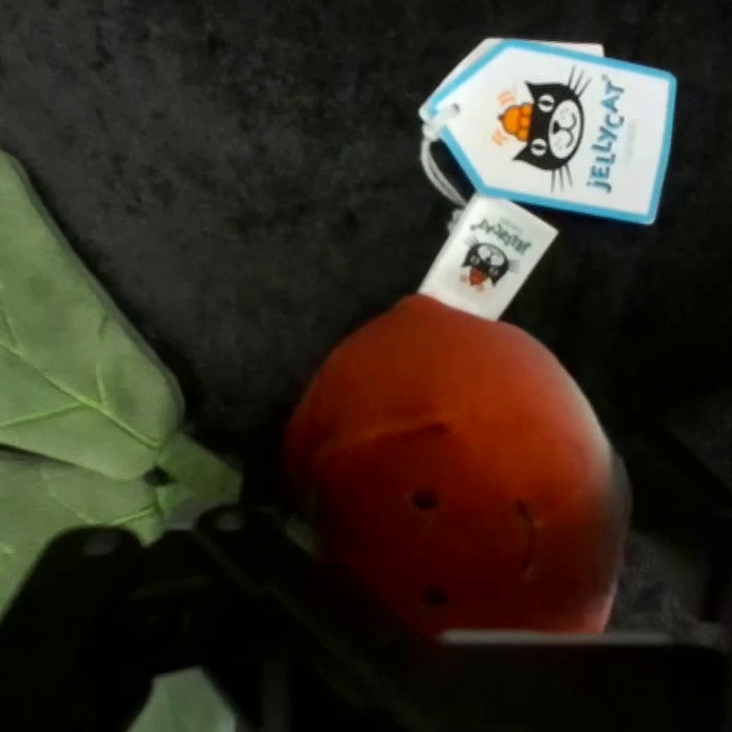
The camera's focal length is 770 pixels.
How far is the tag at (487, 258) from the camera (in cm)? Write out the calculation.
True size ≈ 2.0 cm
Edge pixels: (449, 238), (525, 279)
Size in pixels = √((525 - 449)² + (279 - 238)²) = 86 px
Depth = focal length × true size / size in pixels = 770 × 2.0 / 86 = 17.9 cm
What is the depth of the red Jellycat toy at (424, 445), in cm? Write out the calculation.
True size ≈ 6.7 cm
Edge pixels: (322, 367), (613, 590)
Size in pixels = √((613 - 322)² + (590 - 367)²) = 367 px
Depth = focal length × true size / size in pixels = 770 × 6.7 / 367 = 14.1 cm
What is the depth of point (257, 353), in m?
0.18
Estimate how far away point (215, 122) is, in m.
0.17
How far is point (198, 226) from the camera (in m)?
0.18
